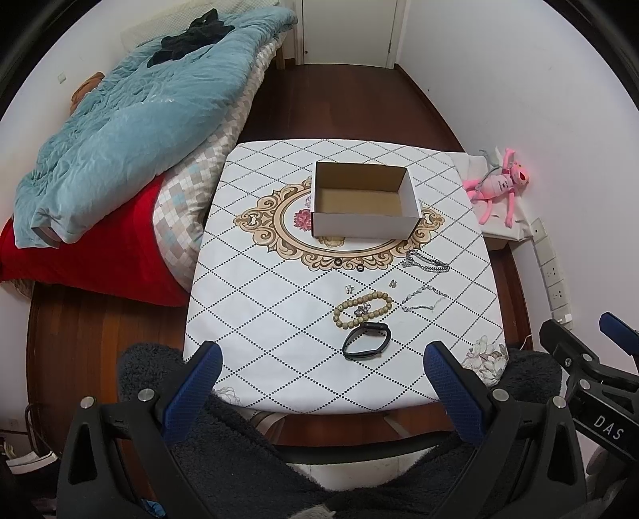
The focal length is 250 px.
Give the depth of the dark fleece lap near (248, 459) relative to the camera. 23.3 cm
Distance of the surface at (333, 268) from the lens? 40.2 cm
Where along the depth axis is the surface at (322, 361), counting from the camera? 34.4 cm
